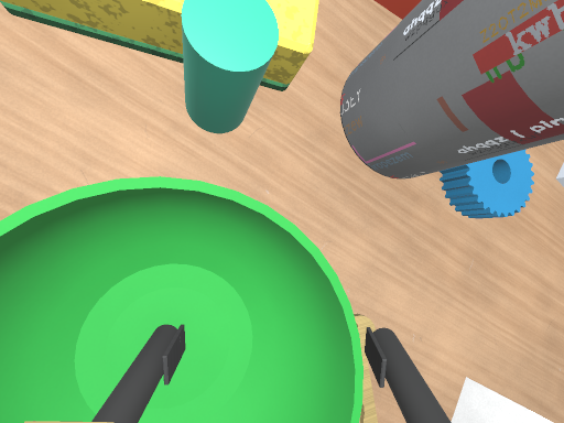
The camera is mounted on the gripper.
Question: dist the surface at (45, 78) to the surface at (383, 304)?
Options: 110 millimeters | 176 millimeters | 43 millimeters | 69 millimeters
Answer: 176 millimeters

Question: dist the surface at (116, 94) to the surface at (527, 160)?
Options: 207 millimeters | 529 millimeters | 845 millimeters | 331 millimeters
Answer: 207 millimeters

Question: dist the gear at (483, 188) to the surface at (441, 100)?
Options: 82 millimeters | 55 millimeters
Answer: 82 millimeters

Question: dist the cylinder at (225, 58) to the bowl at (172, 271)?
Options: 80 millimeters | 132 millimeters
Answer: 80 millimeters

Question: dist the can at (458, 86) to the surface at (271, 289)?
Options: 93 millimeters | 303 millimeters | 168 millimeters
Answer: 93 millimeters

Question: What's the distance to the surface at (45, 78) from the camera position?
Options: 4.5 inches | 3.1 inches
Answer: 4.5 inches

